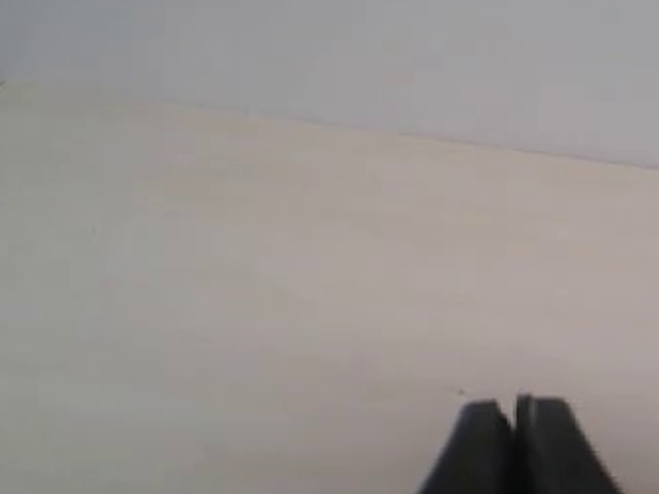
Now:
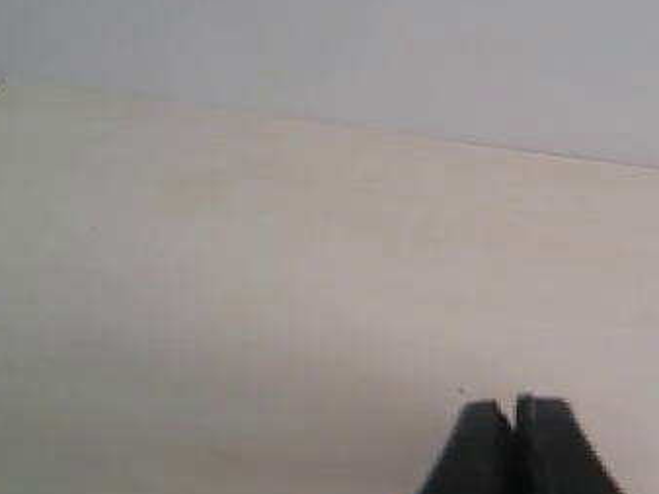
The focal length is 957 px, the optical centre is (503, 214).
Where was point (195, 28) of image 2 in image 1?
[194, 29]
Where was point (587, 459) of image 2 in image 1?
on the gripper
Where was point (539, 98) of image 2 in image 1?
[537, 99]
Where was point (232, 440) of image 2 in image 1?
[232, 440]
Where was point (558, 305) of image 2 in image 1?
[558, 305]
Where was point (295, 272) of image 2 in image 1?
[294, 272]
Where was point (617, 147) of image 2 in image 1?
[615, 148]
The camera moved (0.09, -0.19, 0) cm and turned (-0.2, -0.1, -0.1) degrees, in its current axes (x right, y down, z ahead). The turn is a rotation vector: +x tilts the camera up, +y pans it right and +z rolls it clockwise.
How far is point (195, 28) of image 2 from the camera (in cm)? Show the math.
Same point in image 1: (194, 29)
Lens distortion: small
Corrected for the turn = (194, 29) rotated by (0.2, 0.1, 0.1) degrees = (196, 25)
Disparity in y = 25 − 28 = -3 px, too small to triangulate
Depth ≈ 66.3 cm
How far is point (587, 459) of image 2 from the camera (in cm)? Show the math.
Same point in image 1: it moves with the camera, so can't triangulate
Depth ≈ 9.9 cm
